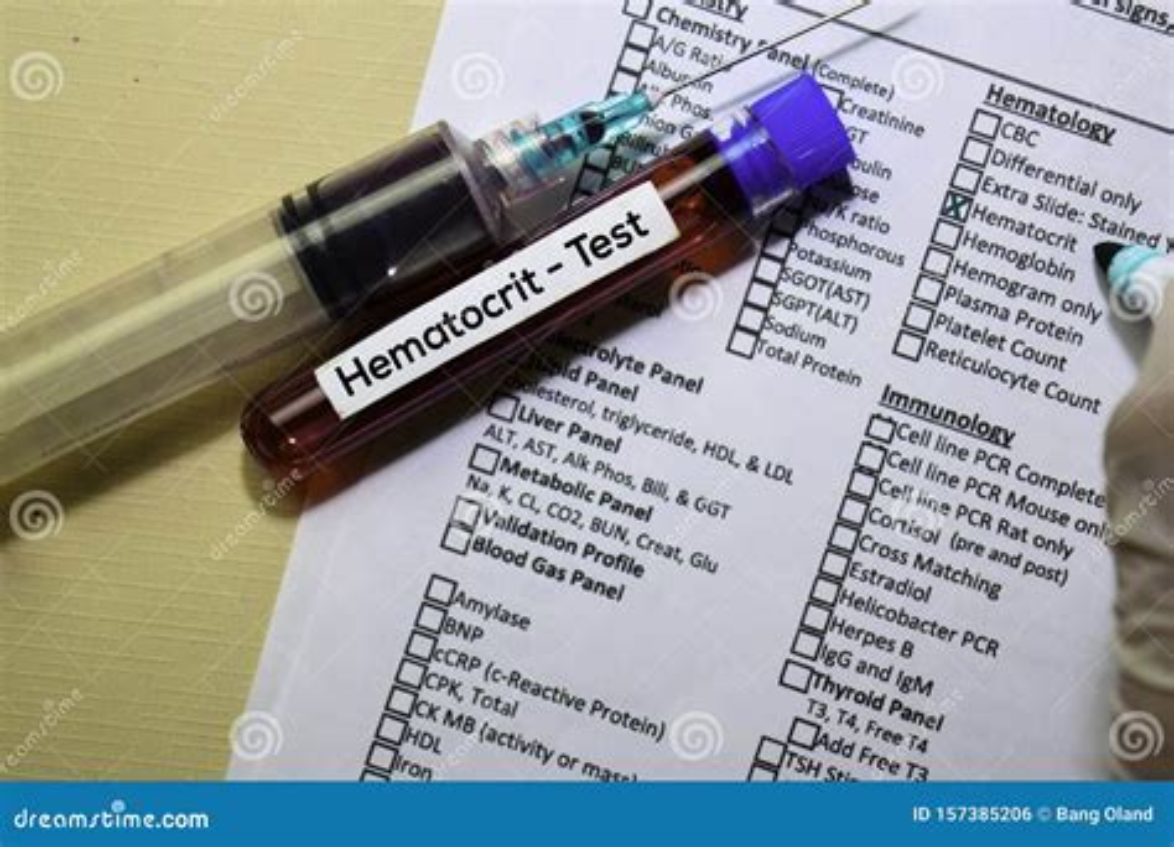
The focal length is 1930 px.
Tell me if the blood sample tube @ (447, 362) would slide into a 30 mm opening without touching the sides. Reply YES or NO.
YES
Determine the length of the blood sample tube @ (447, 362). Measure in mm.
100 mm
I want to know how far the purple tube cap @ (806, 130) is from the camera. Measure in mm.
286 mm
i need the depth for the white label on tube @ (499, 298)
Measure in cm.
28.4 cm
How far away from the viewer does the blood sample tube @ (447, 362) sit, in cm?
28.6 cm
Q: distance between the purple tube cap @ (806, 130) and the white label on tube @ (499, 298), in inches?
2.0 in
